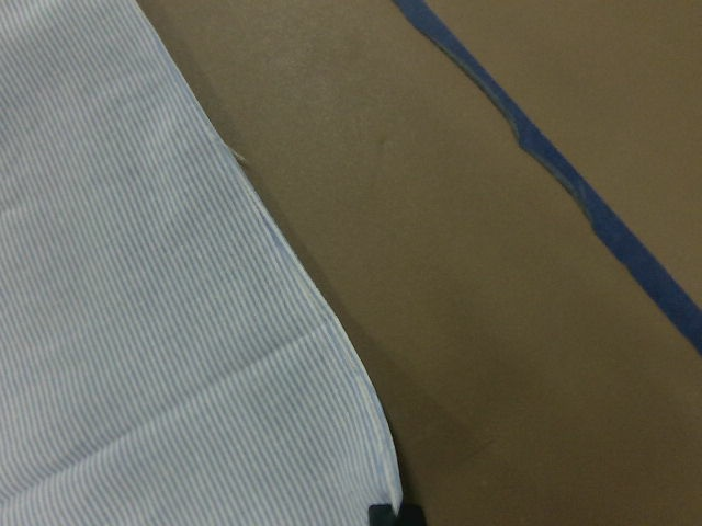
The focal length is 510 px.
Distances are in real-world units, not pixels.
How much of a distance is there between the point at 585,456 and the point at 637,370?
3.4 cm

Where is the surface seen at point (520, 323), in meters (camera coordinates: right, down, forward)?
(0.060, 0.022, 0.180)

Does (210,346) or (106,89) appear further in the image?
(106,89)

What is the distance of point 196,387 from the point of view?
0.192m

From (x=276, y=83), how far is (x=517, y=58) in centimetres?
9.7

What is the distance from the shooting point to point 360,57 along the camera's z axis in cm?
20.9

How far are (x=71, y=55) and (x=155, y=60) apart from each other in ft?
0.137

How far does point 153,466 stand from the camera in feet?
0.616

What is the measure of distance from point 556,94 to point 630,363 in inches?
4.02

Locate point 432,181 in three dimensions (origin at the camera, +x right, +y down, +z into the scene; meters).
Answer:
(0.031, -0.031, 0.195)

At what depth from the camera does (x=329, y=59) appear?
0.211 m

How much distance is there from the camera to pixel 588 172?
7.34 inches

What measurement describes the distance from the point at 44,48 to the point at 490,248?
0.710 feet

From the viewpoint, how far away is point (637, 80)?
0.191 metres

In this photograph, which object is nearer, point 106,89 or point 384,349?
point 384,349

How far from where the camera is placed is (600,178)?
0.185 metres

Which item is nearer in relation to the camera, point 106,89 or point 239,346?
point 239,346

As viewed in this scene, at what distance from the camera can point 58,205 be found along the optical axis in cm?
21.5

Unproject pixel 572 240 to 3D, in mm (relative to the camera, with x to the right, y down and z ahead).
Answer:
(79, -8, 183)

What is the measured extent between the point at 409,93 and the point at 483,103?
2.9cm

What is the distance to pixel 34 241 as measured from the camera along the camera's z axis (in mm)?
214
